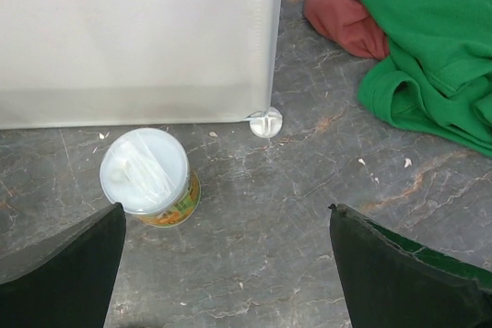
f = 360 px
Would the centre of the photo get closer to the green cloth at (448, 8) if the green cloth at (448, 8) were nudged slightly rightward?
No
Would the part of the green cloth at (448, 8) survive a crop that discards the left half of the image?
Yes
